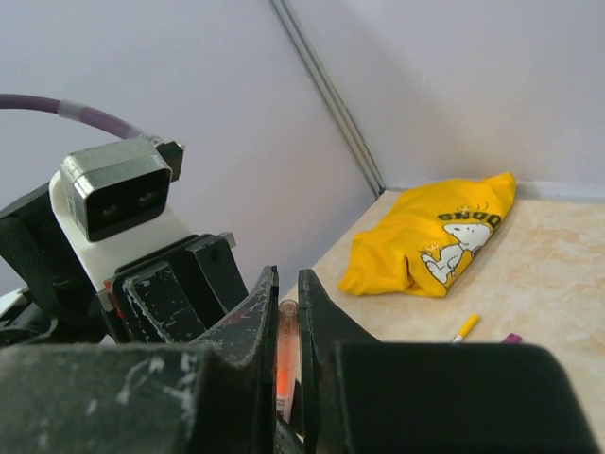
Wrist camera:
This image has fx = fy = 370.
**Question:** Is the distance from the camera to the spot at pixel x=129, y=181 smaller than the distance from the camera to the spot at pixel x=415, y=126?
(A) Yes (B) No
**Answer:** A

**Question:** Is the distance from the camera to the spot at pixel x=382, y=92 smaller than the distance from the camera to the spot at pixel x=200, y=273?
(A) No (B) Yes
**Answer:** A

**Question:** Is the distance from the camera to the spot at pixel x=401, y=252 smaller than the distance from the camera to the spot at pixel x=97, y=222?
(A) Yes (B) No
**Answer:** B

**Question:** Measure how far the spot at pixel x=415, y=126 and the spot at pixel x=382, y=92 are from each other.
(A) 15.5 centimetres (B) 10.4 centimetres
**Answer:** B

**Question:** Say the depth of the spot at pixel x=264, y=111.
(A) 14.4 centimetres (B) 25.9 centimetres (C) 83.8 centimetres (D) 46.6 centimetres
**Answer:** C

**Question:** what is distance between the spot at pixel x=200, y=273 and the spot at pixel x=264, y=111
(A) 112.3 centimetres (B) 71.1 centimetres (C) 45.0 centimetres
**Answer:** B

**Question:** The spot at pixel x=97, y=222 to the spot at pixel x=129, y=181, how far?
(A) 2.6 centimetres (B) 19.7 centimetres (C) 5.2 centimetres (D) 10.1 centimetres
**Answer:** A

